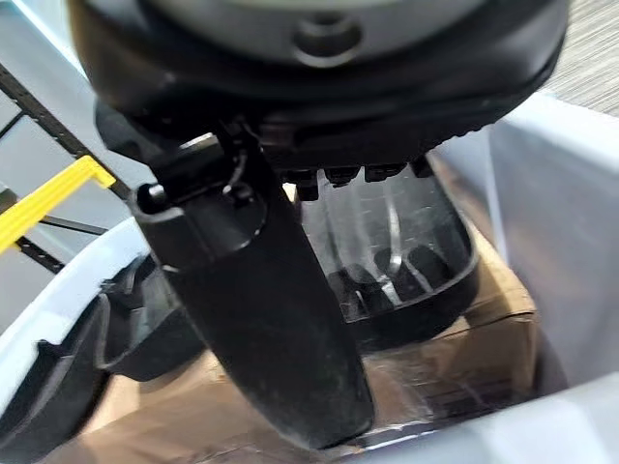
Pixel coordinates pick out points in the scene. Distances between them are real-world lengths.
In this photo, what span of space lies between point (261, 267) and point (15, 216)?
905 mm

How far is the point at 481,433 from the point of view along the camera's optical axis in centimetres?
8.0

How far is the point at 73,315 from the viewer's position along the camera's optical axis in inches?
16.41

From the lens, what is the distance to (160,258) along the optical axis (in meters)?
0.062

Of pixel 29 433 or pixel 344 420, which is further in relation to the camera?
pixel 29 433

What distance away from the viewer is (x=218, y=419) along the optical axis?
256 mm

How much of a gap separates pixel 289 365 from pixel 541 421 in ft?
0.220

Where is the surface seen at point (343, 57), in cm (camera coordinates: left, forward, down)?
(-0.6, 4.8, -3.0)

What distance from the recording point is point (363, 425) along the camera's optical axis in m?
0.094

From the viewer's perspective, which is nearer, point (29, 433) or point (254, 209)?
point (254, 209)

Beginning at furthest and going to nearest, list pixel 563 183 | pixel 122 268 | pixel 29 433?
pixel 122 268, pixel 29 433, pixel 563 183

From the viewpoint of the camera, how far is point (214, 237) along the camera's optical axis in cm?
6.1

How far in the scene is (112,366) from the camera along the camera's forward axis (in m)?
0.232

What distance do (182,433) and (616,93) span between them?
3.819 ft

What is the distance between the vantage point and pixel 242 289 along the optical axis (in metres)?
0.067

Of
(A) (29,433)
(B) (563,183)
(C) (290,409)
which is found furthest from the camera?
(A) (29,433)

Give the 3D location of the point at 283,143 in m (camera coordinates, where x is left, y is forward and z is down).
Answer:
(0.005, 0.063, -0.021)

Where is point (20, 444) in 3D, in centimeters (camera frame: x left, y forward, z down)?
(25.3, 25.1, 17.9)

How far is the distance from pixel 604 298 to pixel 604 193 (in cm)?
4.6

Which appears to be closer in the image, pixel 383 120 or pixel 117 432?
pixel 383 120

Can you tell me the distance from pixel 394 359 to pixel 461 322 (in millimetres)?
47

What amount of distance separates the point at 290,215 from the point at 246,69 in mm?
32

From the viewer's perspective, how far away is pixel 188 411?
0.817 feet
